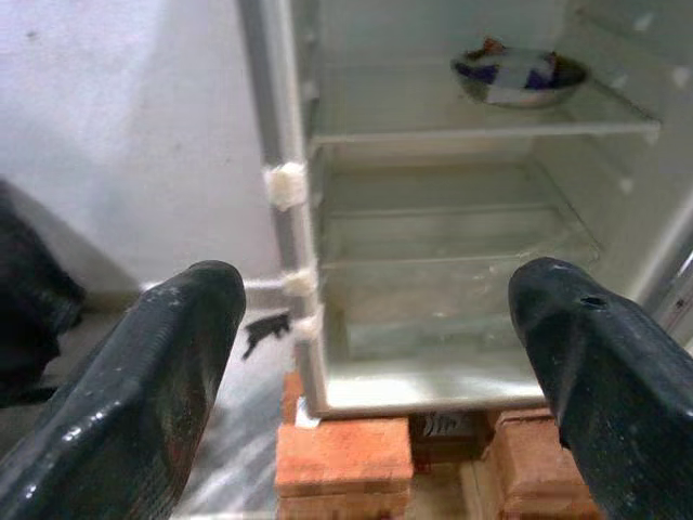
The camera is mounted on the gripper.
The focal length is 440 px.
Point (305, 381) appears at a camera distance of 61.0 centimeters.
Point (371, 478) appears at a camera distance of 63.4 centimeters.
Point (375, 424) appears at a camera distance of 68.6 centimeters.
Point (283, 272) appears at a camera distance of 44.9 centimeters.
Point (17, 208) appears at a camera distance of 90.2 centimeters.
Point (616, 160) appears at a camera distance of 53.6 centimeters.
